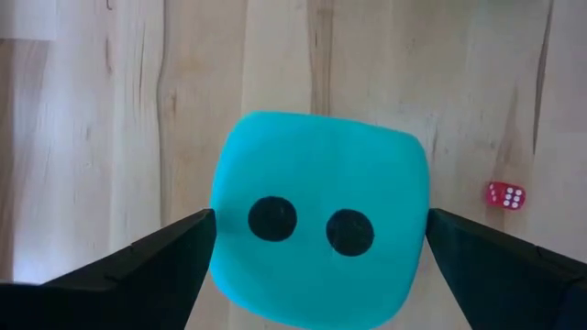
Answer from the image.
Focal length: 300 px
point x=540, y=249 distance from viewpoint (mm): 73
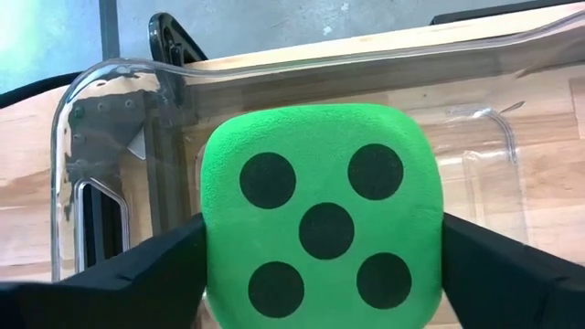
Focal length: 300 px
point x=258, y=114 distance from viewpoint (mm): 93
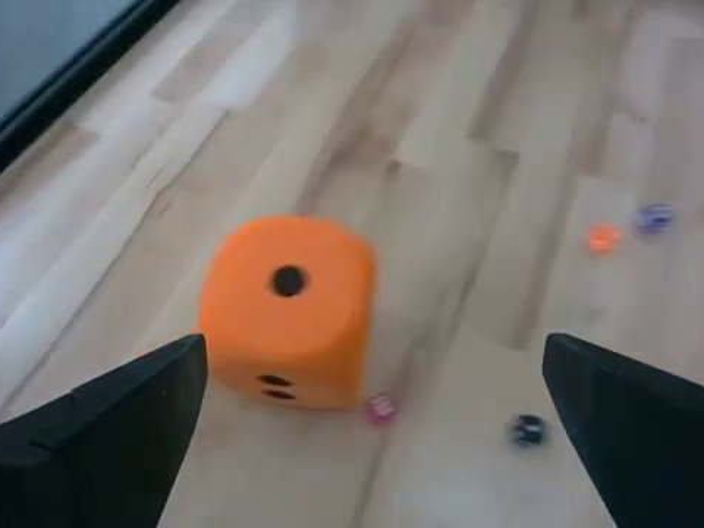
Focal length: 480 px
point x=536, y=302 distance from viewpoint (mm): 303
